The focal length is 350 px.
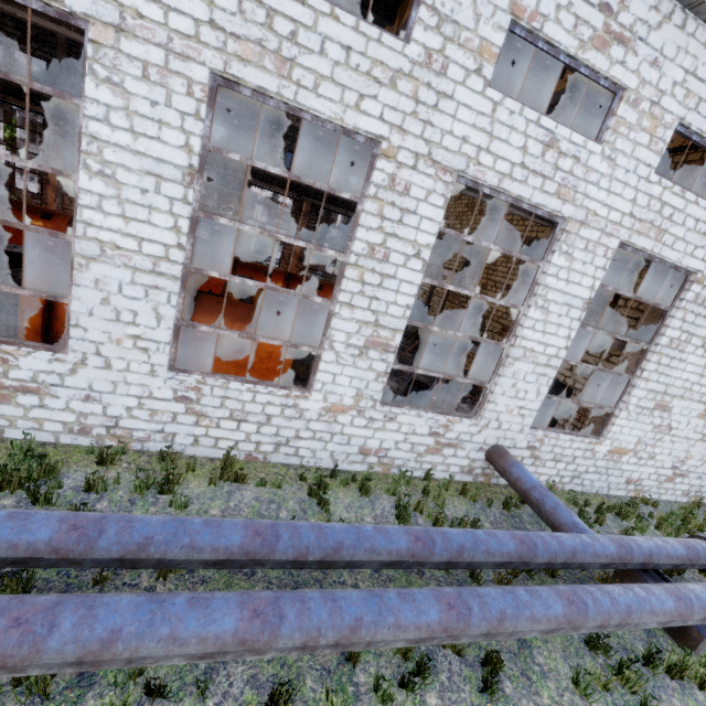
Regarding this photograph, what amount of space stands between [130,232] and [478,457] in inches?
366

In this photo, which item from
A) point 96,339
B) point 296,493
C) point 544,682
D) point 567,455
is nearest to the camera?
point 544,682

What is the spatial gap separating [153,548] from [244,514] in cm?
244

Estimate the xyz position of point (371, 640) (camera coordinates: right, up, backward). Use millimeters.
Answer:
(204, -3223, -3959)

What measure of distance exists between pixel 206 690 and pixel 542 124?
10225mm

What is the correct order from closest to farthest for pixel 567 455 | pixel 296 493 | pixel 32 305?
1. pixel 296 493
2. pixel 32 305
3. pixel 567 455

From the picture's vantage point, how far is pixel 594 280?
8.41 meters

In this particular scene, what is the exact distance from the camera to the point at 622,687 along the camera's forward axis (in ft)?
17.6

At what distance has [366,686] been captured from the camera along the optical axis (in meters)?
4.46

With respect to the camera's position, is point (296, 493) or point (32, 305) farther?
point (32, 305)

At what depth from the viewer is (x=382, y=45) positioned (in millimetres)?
5801

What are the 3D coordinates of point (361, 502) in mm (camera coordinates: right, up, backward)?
(180, -3250, -7676)

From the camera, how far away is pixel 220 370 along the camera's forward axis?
9.96 metres

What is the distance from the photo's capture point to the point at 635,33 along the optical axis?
6.68m

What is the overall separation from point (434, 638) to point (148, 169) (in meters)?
7.76

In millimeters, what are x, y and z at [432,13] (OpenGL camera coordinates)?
(1317, 5585, -5812)

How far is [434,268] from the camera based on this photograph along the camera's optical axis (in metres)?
24.1

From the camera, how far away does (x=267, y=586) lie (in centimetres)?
532

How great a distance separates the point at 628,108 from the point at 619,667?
10.1 meters

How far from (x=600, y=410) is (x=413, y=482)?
7.05m

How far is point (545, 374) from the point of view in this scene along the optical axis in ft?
29.7

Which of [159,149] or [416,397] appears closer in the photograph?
[159,149]

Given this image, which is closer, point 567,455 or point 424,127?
point 424,127
